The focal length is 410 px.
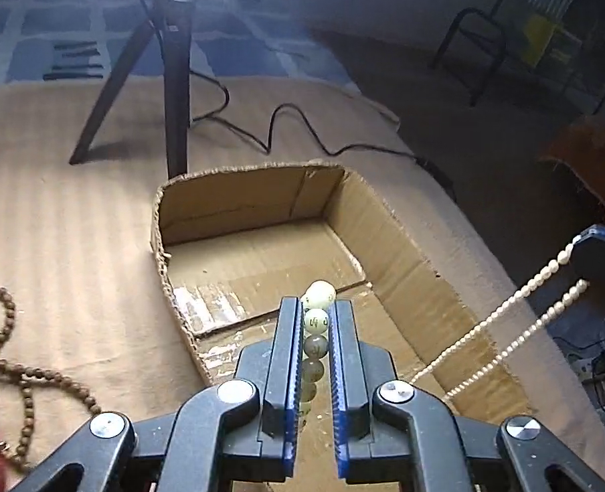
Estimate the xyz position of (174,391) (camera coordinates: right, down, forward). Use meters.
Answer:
(-0.079, 0.092, 0.237)

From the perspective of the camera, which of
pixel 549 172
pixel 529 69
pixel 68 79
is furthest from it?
pixel 529 69

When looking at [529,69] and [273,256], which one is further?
[529,69]

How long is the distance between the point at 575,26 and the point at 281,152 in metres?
2.209

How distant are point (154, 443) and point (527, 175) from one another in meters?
1.598

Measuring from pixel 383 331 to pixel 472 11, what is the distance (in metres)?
1.766

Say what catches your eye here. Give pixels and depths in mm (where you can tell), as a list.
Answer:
- bed [57, 212]: 288 mm
- cream bead strand [521, 294]
- pale green bead bracelet [316, 319]
- cardboard box [445, 292]: 284 mm

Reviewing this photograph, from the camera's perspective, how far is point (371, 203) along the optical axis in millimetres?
325

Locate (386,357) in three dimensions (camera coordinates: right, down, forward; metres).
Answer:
(0.020, 0.028, 0.097)

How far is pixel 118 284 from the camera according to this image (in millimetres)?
271

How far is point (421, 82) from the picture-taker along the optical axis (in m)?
1.607

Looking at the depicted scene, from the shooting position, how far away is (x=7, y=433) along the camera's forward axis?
178mm

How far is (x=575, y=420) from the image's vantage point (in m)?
0.311

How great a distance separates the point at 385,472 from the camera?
0.070 meters

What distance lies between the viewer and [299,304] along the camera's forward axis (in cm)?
11.8

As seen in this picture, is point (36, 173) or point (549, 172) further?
point (549, 172)

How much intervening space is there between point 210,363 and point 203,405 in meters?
0.185

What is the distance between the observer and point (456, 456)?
6.1 cm
